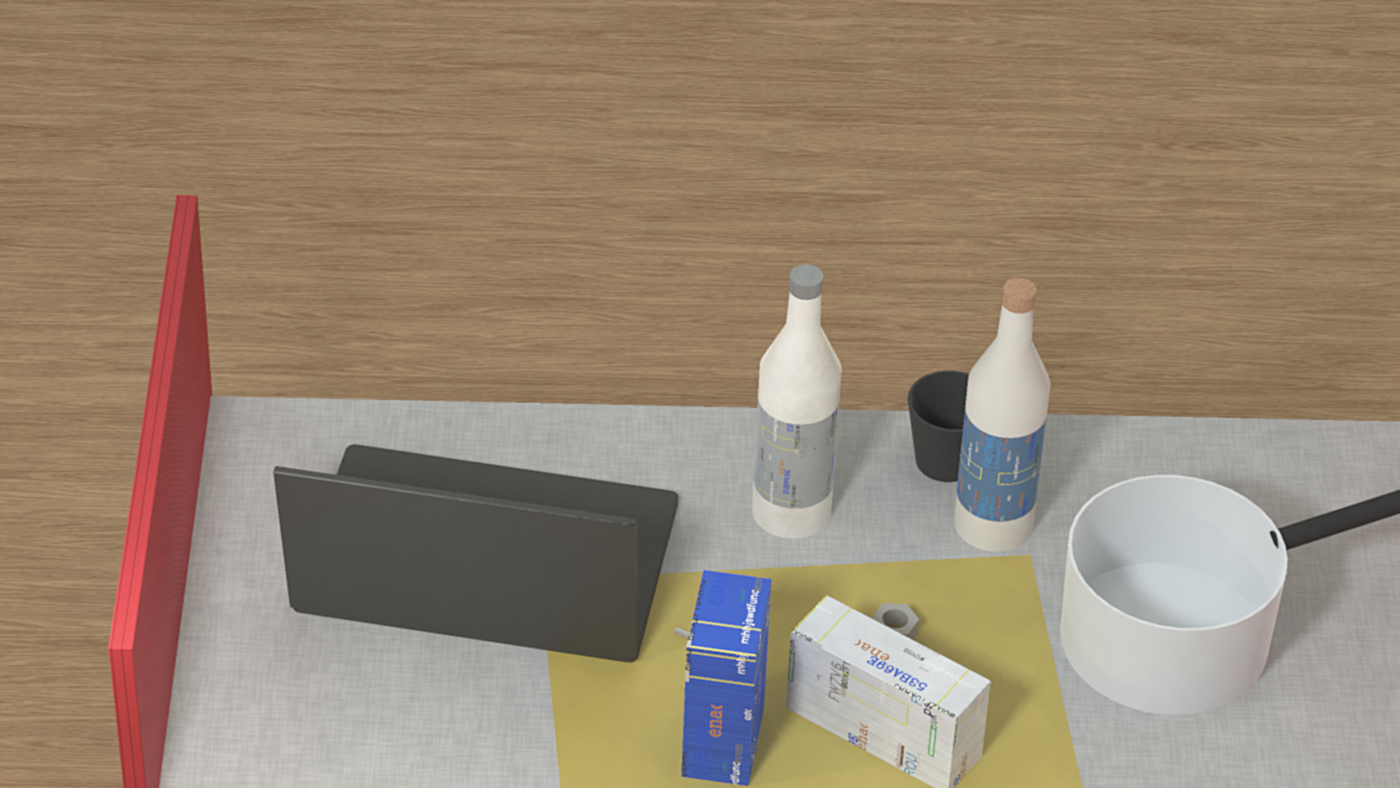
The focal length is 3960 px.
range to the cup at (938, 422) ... 12.7 feet
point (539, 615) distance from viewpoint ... 11.9 feet
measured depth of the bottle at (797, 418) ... 12.0 feet
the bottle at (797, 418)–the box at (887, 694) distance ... 1.0 feet
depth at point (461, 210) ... 16.6 feet
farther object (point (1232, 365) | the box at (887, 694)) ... Point (1232, 365)
